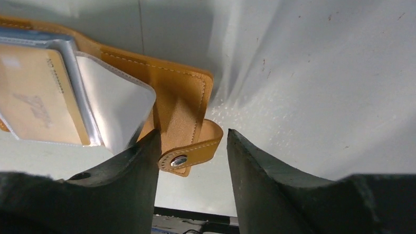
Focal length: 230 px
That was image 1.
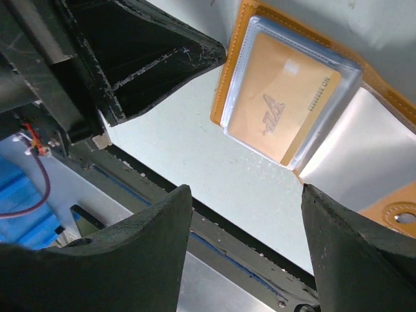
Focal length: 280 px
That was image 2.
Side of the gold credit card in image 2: right.
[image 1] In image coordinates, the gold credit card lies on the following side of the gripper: left.
